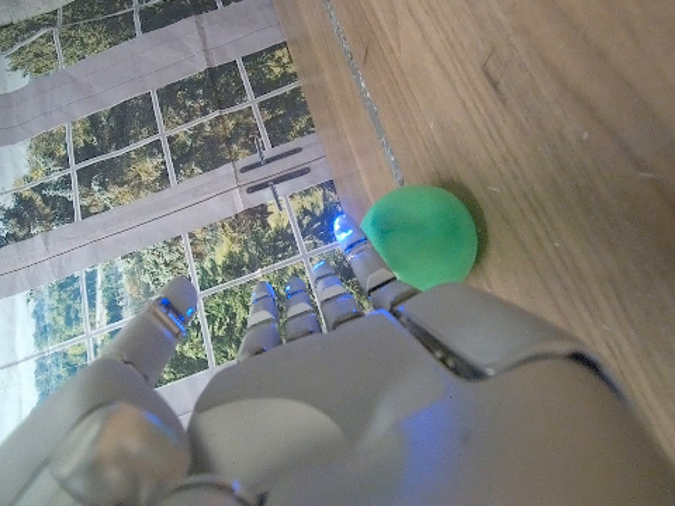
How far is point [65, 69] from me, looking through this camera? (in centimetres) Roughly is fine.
About 65 centimetres.
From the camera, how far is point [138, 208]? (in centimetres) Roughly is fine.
That's 55 centimetres.
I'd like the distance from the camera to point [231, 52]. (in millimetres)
I'd estimate 668 millimetres.
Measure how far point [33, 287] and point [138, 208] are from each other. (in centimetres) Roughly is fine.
They're about 22 centimetres apart.
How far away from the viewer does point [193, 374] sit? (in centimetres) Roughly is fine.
I'd say 47 centimetres.
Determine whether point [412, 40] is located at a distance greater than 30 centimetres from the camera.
no
